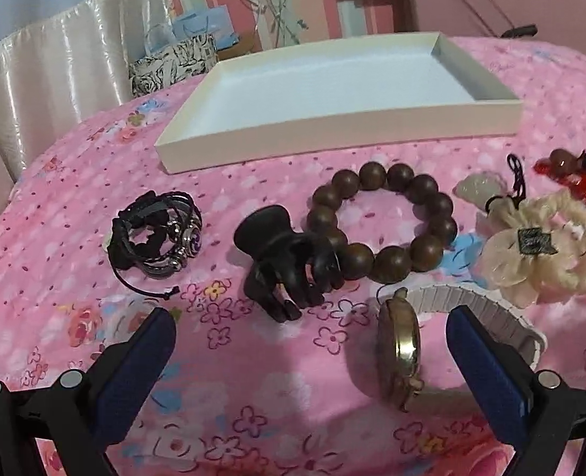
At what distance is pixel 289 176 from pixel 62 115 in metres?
0.576

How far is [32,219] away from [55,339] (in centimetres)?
19.5

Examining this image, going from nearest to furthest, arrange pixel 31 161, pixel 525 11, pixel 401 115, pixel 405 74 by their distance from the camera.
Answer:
pixel 401 115 → pixel 405 74 → pixel 31 161 → pixel 525 11

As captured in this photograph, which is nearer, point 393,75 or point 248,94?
point 393,75

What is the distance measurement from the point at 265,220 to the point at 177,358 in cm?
8.8

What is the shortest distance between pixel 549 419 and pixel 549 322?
0.108m

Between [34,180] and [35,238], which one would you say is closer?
[35,238]

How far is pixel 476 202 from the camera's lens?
0.622ft

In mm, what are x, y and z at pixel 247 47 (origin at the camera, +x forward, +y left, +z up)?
(912, 153, 604)

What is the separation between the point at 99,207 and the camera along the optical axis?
28.6 centimetres

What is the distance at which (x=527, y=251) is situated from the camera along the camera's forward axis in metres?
0.142

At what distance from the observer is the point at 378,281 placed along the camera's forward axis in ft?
0.553

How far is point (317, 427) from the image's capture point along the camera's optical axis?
0.123m

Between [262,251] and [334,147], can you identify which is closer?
[262,251]

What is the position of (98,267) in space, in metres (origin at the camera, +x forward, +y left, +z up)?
(0.225, 0.153, -0.025)

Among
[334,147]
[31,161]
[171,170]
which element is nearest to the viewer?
[334,147]

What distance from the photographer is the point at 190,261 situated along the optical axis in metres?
0.211

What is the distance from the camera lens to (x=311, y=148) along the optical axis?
26.1 cm

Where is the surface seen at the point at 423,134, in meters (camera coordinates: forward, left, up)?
(0.239, -0.104, 0.082)

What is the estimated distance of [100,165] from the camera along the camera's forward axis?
0.341 meters

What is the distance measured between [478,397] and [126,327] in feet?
0.624

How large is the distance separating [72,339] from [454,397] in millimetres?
227

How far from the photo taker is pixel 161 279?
204 millimetres
